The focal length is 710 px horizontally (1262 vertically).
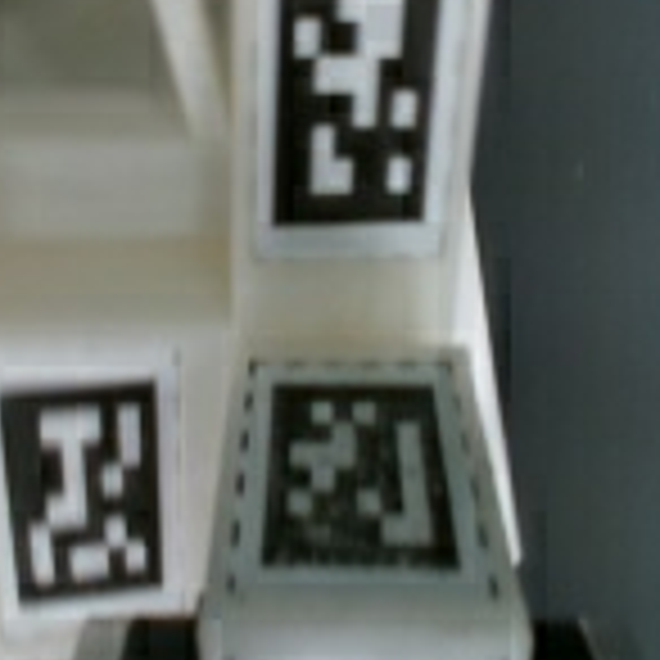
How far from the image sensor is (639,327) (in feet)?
0.746

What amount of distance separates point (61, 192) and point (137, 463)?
0.075 ft

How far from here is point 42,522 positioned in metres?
0.097

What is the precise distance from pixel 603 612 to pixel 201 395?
0.671 feet

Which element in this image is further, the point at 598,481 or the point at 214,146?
the point at 598,481

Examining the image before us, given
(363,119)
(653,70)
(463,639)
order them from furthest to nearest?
(653,70), (363,119), (463,639)

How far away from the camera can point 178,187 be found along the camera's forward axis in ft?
0.311

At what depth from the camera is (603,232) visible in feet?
0.707

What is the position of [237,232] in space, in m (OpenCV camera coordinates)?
(-0.012, -0.007, 0.089)

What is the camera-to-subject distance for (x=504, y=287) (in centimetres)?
21.5

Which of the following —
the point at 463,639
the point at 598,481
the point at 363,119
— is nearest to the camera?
the point at 463,639

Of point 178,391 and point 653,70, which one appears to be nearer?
point 178,391

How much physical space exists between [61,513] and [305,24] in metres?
0.050

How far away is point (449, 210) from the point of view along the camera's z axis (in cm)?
9.3

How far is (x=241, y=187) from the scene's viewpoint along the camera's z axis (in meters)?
0.088

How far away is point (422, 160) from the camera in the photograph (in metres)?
0.090

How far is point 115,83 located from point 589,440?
0.601 ft

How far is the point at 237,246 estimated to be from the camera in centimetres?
9.0

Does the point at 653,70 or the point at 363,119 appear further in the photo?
the point at 653,70

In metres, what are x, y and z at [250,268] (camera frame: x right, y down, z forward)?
(-0.010, -0.004, 0.091)

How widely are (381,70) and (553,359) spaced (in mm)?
154

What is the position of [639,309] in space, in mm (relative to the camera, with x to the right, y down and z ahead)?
(95, -4, 225)
